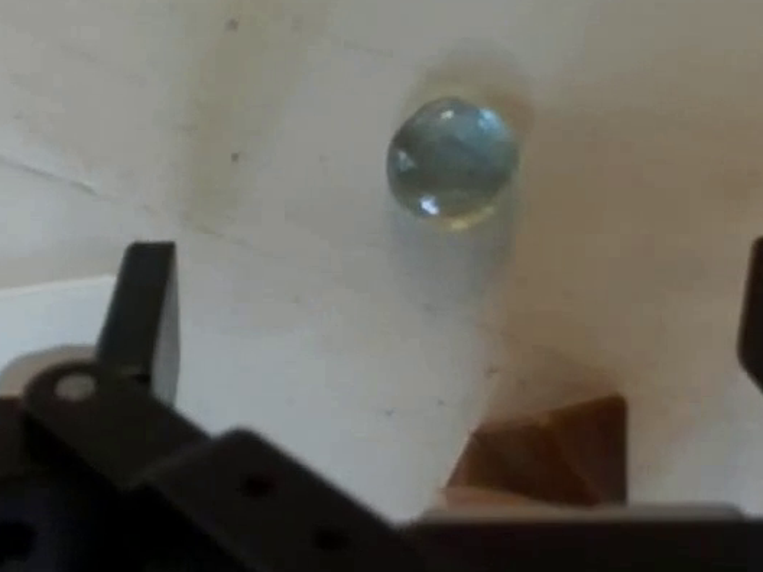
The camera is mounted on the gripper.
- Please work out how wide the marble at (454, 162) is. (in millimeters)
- 20 millimeters
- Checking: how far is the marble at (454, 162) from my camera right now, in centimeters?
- 16.2 centimeters
